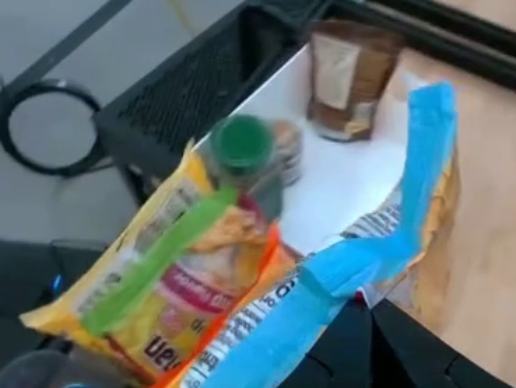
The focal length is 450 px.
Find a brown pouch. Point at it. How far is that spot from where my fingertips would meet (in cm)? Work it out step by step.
Where the fingertips would meet: pixel (363, 314), depth ≈ 11.0 cm
Brown pouch: pixel (353, 74), depth ≈ 37.6 cm
Ahead = object depth − fingertip depth = 37.6 − 11.0 = 26.6 cm
Right of the fingertips ≈ 1.6 cm
Down from the fingertips ≈ -15.2 cm
Distance = √(ahead² + right² + down²) = √(26.6² + 1.6² + (-15.2)²) = 30.7 cm
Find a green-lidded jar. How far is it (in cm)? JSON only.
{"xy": [241, 144], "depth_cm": 30.5}
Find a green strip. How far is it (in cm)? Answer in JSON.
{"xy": [157, 264], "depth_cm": 24.5}
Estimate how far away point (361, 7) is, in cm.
52.8
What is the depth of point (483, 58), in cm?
50.8
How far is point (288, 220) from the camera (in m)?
0.403
